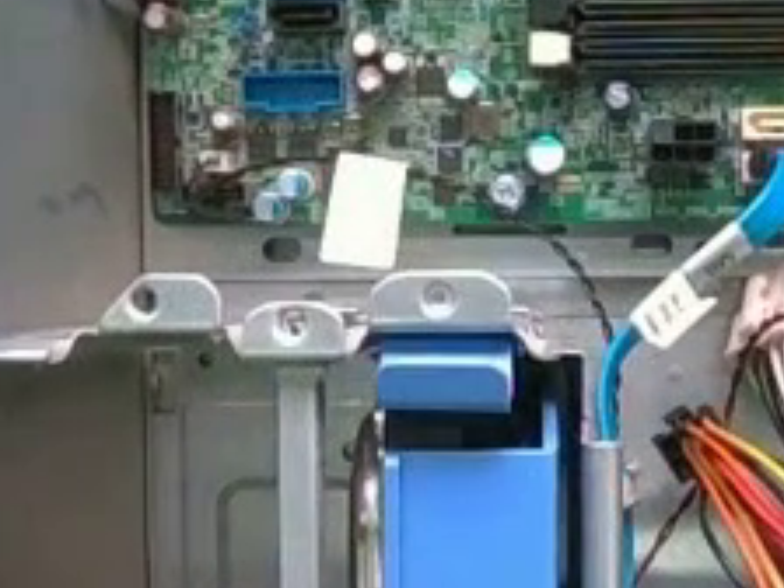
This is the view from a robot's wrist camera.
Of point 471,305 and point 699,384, point 699,384 is lower.
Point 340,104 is 18 mm above the tabletop.
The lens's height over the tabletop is 328 mm.
